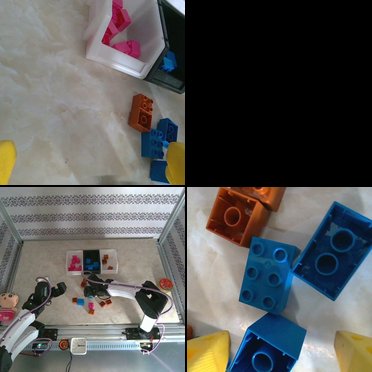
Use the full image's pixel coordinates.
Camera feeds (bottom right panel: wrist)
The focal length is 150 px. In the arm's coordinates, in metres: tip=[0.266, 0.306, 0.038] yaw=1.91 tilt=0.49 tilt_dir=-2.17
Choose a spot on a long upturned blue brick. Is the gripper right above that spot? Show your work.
Long upturned blue brick: at (337, 250)
Going straight down, the gripper lands at: (282, 338)
Offset right in the image: about 0.031 m
Offset up in the image: about 0.053 m
Image right, in the arm's axes = (cos(yaw), sin(yaw)) = (cos(1.91), sin(1.91)) = (-0.333, 0.943)
Image up, in the arm's axes = (-sin(yaw), cos(yaw)) = (-0.943, -0.333)
Move = offset right * image right + offset up * image up = 0.031 * (-0.333, 0.943) + 0.053 * (-0.943, -0.333) = (-0.060, 0.012) m
Goal = tip + move = (0.266, 0.306) + (-0.060, 0.012) = (0.206, 0.318) m
Length of the move = sqrt((-0.060)^2 + 0.012^2) = 0.061 m
Lined up (within 0.02 m)? 0.061 >= 0.02, so no
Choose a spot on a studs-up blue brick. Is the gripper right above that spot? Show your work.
Studs-up blue brick: at (266, 279)
Going straight down, the gripper lands at: (282, 338)
Offset right in the image: about -0.013 m
Offset up in the image: about 0.036 m
Image right, in the arm's axes = (cos(yaw), sin(yaw)) = (cos(1.91), sin(1.91)) = (-0.333, 0.943)
Image up, in the arm's axes = (-sin(yaw), cos(yaw)) = (-0.943, -0.333)
Move = offset right * image right + offset up * image up = -0.013 * (-0.333, 0.943) + 0.036 * (-0.943, -0.333) = (-0.030, -0.024) m
Goal = tip + move = (0.266, 0.306) + (-0.030, -0.024) = (0.236, 0.282) m
Length of the move = sqrt((-0.030)^2 + (-0.024)^2) = 0.038 m
Lined up (within 0.02 m)? 0.038 >= 0.02, so no
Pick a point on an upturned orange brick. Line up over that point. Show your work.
Upturned orange brick: at (235, 219)
Going straight down, the gripper lands at: (282, 338)
Offset right in the image: about -0.038 m
Offset up in the image: about 0.079 m
Image right, in the arm's axes = (cos(yaw), sin(yaw)) = (cos(1.91), sin(1.91)) = (-0.333, 0.943)
Image up, in the arm's axes = (-sin(yaw), cos(yaw)) = (-0.943, -0.333)
Move = offset right * image right + offset up * image up = -0.038 * (-0.333, 0.943) + 0.079 * (-0.943, -0.333) = (-0.062, -0.062) m
Goal = tip + move = (0.266, 0.306) + (-0.062, -0.062) = (0.204, 0.244) m
Length of the move = sqrt((-0.062)^2 + (-0.062)^2) = 0.088 m
Lined up already (within 0.02 m)? 0.088 >= 0.02, so no
